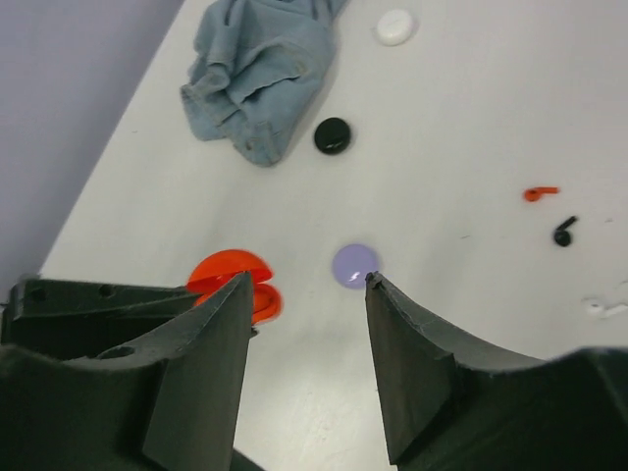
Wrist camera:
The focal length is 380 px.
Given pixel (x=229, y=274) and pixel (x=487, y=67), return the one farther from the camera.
pixel (x=487, y=67)
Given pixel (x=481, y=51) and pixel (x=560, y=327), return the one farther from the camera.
pixel (x=481, y=51)
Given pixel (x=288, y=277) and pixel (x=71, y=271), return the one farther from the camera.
pixel (x=71, y=271)
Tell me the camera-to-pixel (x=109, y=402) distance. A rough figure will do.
2in
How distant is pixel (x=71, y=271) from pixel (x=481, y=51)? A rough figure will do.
26in
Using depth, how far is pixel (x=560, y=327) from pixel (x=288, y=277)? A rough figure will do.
11in
